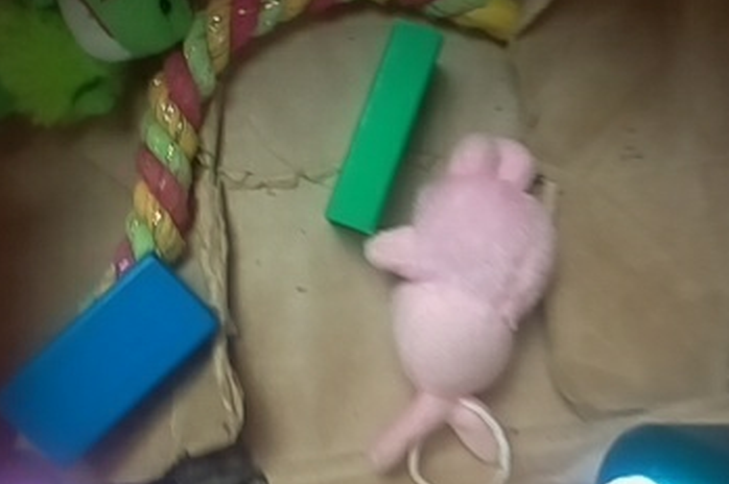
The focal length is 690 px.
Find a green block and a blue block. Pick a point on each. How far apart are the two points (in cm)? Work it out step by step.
Green block: pixel (385, 126), depth ≈ 19.7 cm
Blue block: pixel (107, 357), depth ≈ 19.8 cm
Offset across the image ≈ 10.4 cm
Depth offset = 19.8 - 19.7 = 0.1 cm
Total distance = √(offset across the image² + depth offset²) = √(10.4² + 0.1²) = 10.4 cm
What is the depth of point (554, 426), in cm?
21.5
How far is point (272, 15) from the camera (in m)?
0.216
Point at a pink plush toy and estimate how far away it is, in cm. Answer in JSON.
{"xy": [471, 276], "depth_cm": 18.7}
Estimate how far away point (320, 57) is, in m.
0.230
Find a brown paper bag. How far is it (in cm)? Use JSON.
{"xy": [717, 138], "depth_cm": 21.1}
